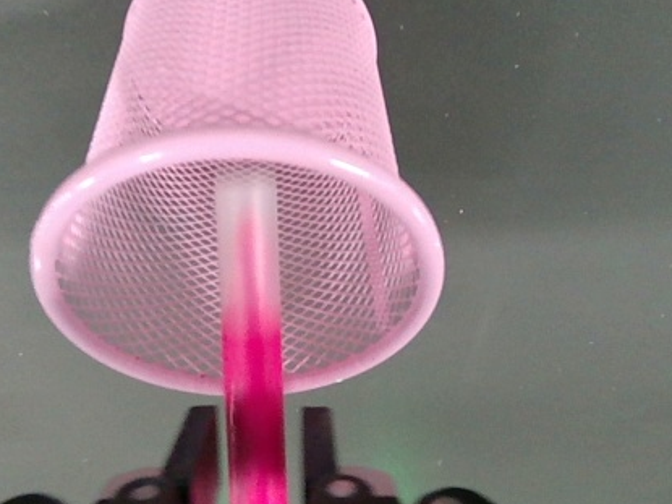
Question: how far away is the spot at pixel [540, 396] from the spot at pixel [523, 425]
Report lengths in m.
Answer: 0.039 m

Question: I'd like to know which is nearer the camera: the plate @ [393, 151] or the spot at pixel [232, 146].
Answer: This photo doesn't show any plate.

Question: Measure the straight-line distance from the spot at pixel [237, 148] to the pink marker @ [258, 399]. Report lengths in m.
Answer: 0.060 m

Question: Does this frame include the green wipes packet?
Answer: no

